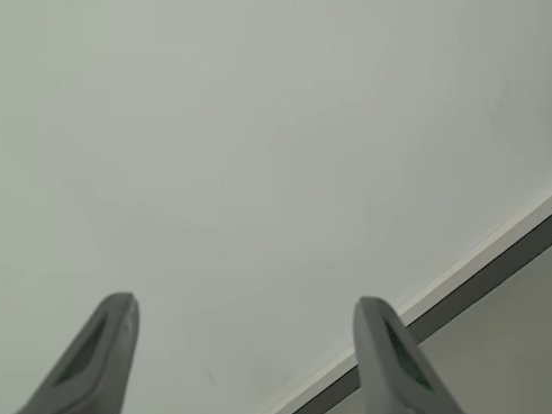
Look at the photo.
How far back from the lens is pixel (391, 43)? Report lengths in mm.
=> approximately 623mm
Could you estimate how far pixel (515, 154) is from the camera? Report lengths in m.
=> approximately 0.685m
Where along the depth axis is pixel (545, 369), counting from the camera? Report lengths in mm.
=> approximately 631mm
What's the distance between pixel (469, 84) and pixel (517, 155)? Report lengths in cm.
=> approximately 11.3cm
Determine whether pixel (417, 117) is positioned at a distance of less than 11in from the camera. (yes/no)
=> no
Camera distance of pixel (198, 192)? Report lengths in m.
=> approximately 0.702m
